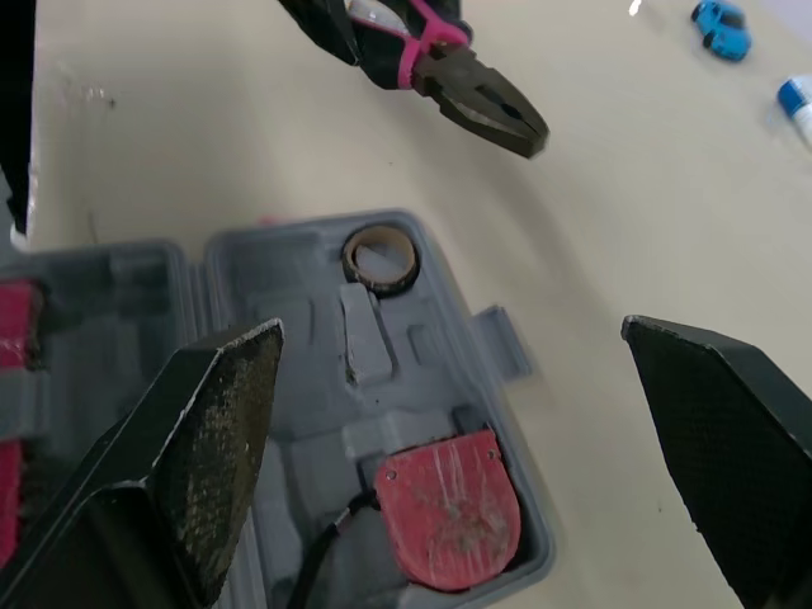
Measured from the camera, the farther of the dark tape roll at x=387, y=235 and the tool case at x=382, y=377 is the dark tape roll.
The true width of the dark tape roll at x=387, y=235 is 4.3 cm.
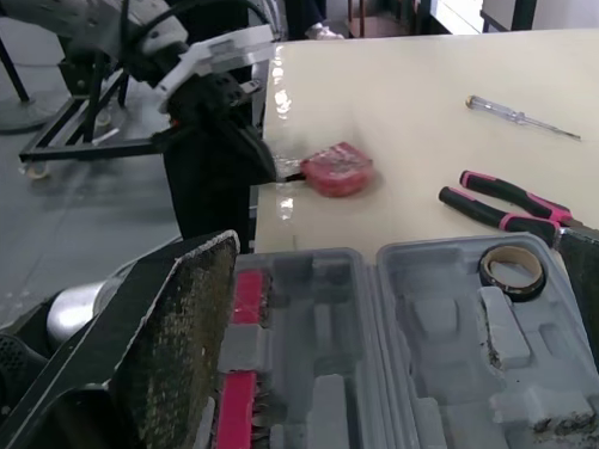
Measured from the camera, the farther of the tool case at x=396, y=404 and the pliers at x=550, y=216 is the pliers.
